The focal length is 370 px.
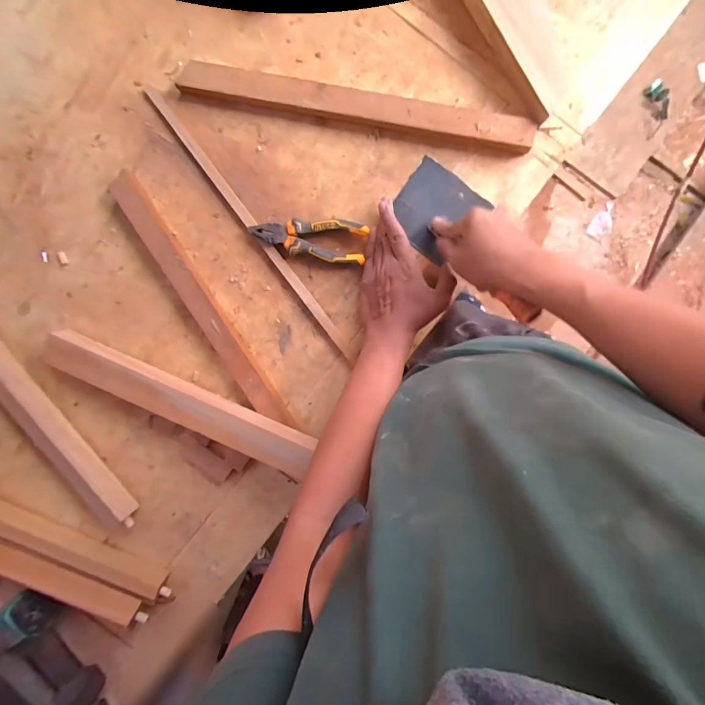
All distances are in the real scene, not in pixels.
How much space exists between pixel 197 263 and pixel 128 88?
9.58 inches

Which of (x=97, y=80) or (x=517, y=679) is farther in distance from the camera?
(x=97, y=80)

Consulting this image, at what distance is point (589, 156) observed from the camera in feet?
4.119

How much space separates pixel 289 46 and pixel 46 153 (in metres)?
0.363

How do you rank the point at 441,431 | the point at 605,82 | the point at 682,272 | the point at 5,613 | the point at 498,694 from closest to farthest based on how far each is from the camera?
the point at 498,694, the point at 441,431, the point at 605,82, the point at 5,613, the point at 682,272

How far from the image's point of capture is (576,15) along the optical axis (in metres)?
0.457

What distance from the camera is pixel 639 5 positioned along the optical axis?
44.9 cm

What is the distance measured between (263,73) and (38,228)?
1.263 feet

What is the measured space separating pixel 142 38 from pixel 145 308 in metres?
0.352

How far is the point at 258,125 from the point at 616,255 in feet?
4.324

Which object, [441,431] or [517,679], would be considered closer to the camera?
[517,679]

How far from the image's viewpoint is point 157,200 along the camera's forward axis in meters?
0.520

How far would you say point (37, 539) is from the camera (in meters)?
0.472

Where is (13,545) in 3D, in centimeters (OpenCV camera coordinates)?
(-40.6, 23.2, 44.9)

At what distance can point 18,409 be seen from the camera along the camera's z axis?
55.3cm

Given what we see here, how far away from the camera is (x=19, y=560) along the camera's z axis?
0.462 m

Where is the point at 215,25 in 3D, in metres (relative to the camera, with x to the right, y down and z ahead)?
(-0.178, -0.425, 0.487)

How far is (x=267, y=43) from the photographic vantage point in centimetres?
48.4

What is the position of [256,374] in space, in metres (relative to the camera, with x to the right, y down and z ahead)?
(-0.134, 0.030, 0.525)

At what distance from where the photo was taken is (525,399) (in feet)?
0.883

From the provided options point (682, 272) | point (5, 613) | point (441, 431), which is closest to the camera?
point (441, 431)

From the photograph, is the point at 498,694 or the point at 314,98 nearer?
the point at 498,694

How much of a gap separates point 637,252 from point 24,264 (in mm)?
1658
